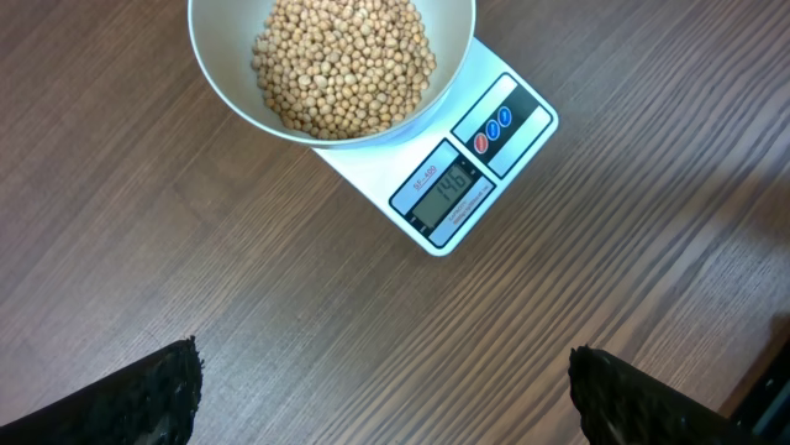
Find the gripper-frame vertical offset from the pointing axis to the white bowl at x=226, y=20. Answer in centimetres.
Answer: 7.7 up
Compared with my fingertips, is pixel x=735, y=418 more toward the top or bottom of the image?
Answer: bottom
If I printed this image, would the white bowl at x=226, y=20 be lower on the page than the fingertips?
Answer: no
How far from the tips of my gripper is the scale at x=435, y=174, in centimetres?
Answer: 22.2
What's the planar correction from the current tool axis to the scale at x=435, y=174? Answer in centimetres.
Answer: 3.0 right, 2.9 down
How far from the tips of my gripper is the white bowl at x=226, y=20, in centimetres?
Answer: 25.2
